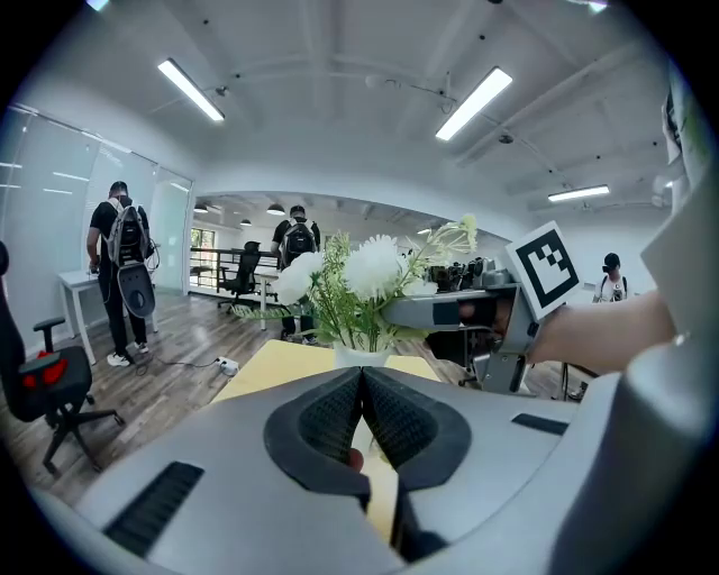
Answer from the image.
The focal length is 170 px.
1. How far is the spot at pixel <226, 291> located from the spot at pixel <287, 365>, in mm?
Around 3767mm.
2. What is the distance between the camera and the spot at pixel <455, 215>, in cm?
The spot at pixel <455, 215> sits about 342.4cm away.
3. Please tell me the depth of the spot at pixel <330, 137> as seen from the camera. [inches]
I'd estimate 112.2in.
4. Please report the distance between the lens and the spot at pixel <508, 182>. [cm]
Somewhere near 326.4cm.
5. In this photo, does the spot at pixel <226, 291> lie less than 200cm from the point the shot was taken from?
no
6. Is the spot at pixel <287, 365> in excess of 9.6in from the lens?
yes
